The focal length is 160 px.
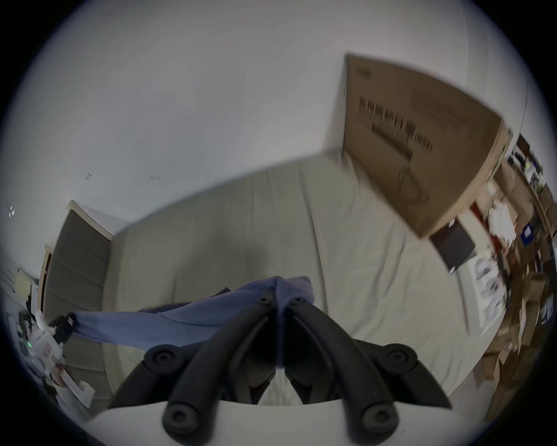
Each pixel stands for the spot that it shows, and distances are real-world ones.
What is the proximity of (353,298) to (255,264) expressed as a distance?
301 millimetres

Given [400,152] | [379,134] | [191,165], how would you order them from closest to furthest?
[400,152], [379,134], [191,165]

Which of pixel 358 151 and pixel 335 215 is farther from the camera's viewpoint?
pixel 358 151

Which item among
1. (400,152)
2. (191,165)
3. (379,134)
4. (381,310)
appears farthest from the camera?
(191,165)

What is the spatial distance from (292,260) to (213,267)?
25.6 cm

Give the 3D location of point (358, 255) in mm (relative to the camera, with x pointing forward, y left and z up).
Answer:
(453, -240, -96)

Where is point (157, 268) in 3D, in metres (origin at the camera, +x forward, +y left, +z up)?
(0.523, 0.477, -0.178)

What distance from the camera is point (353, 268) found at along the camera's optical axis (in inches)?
17.06

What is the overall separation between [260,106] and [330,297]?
688mm

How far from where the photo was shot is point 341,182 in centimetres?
64.0

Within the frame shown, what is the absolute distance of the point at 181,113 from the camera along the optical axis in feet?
1.474

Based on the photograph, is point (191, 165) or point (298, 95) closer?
point (298, 95)

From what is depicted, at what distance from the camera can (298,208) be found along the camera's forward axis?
58.9 centimetres

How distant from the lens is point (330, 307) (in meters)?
0.381

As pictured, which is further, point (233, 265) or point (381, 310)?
point (233, 265)

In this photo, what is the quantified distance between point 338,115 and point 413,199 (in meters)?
0.494

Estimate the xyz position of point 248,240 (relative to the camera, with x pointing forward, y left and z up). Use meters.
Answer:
(0.538, 0.098, -0.058)

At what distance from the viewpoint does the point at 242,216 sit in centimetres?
60.4

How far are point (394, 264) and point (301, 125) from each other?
64.9 cm

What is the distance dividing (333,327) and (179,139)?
2.381ft

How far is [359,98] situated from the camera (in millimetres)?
500

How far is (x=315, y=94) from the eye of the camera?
530 millimetres

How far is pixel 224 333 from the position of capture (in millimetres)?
61
